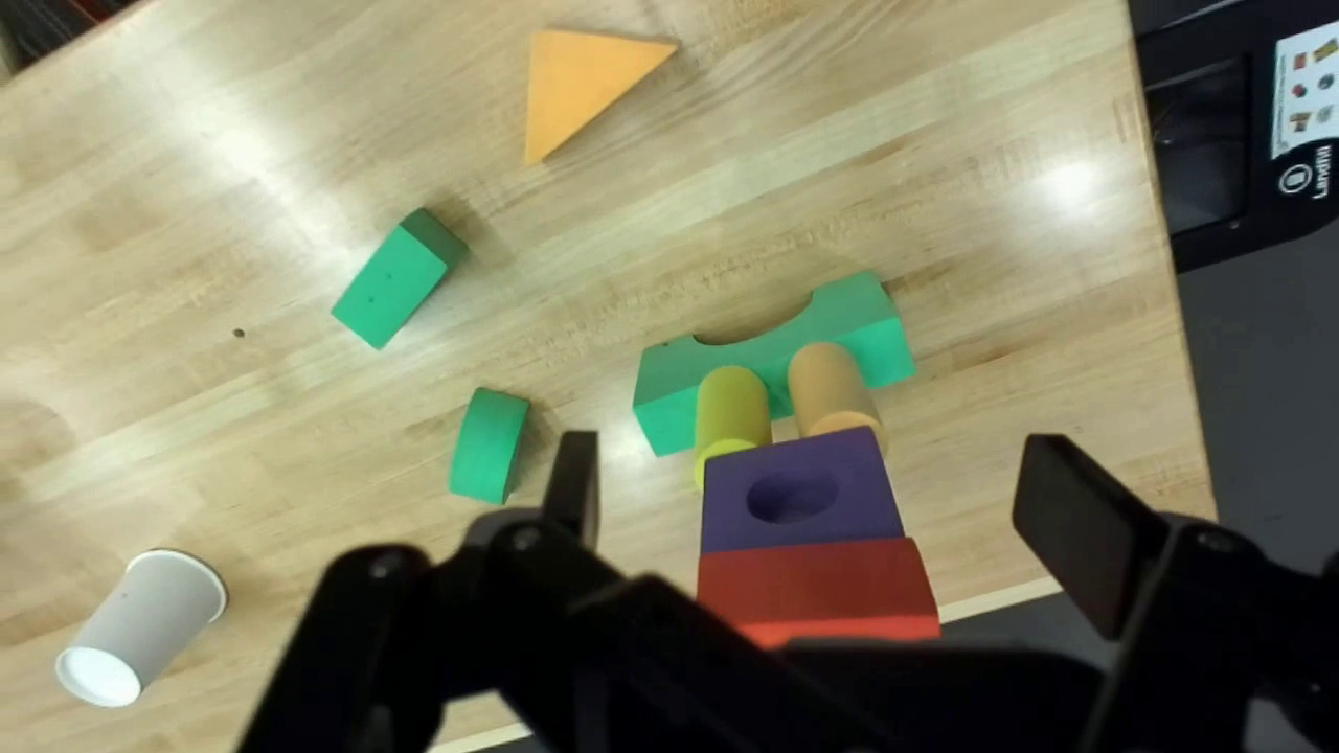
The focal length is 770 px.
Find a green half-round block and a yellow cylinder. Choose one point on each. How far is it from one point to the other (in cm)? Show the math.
Green half-round block: pixel (495, 414), depth ≈ 50.5 cm
Yellow cylinder: pixel (732, 427), depth ≈ 35.9 cm
Difference across the image ≈ 14.4 cm
Depth difference = 50.5 − 35.9 = 14.6 cm
Straight-line distance = √(difference across the image² + depth difference²) = √(14.4² + 14.6²) = 20.5 cm
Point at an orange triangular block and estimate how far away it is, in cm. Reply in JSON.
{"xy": [588, 66], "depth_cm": 38.6}
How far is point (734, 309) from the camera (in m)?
0.483
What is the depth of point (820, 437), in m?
0.339
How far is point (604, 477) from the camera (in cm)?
54.6
